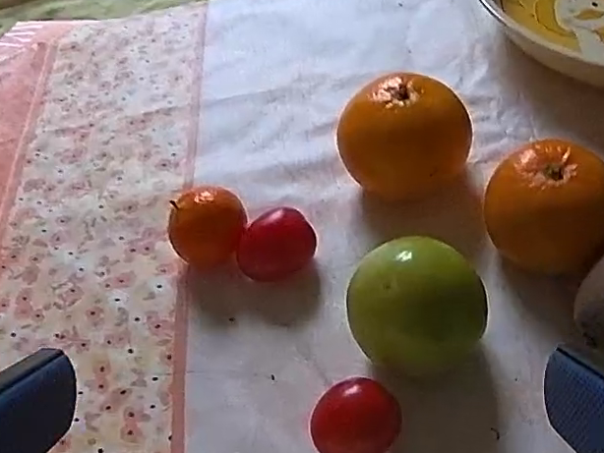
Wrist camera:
Starting at the fruit at (554, 203) in the picture, which direction, right or left, leads horizontally to the green apple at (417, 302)?
Answer: left
Which direction, right or left, should a viewer glance to move from the cherry tomato at (357, 422) over to the fruit at (554, 203) in this picture?
Answer: right
